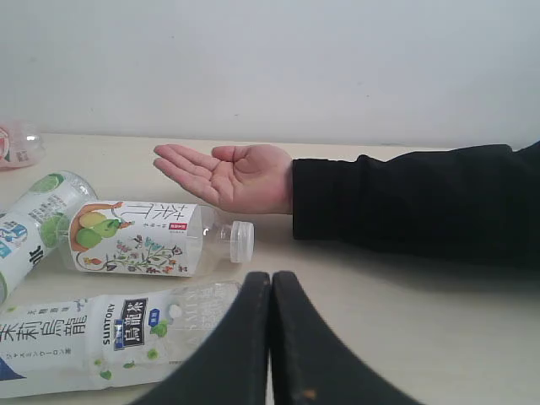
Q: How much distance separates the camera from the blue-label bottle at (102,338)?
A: It's about 10.9 inches away.
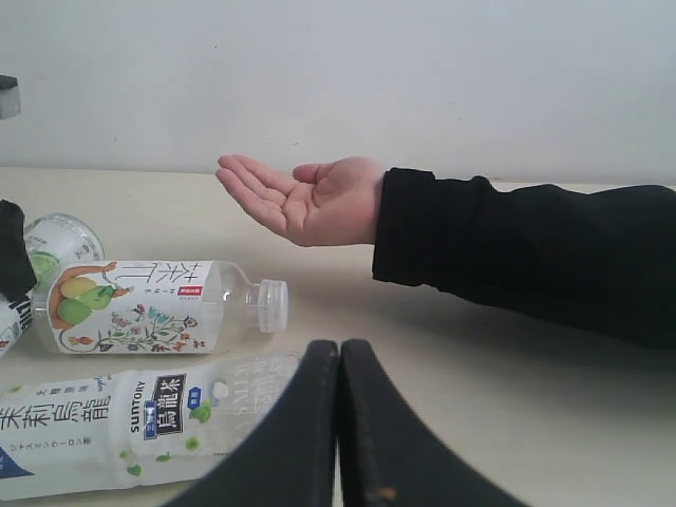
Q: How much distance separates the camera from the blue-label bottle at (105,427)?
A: It's about 10.9 inches away.
